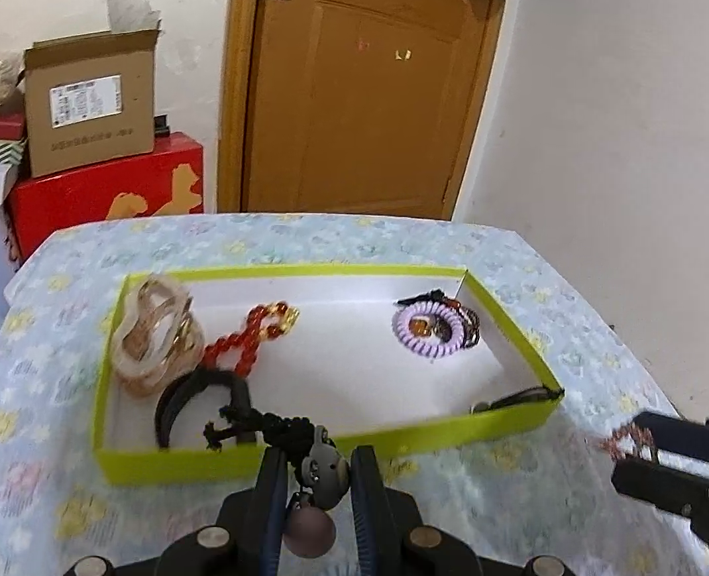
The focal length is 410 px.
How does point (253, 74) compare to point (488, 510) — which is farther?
point (253, 74)

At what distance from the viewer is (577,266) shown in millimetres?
1228

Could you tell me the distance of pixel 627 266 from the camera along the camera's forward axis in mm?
1069

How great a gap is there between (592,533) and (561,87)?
4.502 ft

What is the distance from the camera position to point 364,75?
3.305ft

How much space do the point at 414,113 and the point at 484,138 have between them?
390mm

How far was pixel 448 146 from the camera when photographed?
1.350m

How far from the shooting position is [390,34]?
970 mm

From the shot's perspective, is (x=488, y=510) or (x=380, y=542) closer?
(x=380, y=542)

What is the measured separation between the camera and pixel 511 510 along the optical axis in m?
0.195

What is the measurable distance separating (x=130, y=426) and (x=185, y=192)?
0.683 meters

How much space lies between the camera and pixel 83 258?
326 millimetres

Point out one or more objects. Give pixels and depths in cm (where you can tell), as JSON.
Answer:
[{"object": "purple coil tie", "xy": [426, 331]}, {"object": "black band", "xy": [197, 397]}, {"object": "wooden door", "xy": [370, 75], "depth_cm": 101.8}, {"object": "red bead string", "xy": [250, 337]}, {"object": "black corded charm", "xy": [317, 478], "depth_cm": 11.1}]

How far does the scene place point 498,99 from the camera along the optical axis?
1.350m

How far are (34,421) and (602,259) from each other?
4.578 ft

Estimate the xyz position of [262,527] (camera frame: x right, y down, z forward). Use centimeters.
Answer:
(-1.9, 5.1, 7.5)

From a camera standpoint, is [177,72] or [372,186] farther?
[372,186]

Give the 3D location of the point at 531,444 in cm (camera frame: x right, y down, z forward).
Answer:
(12.1, 9.9, 24.0)
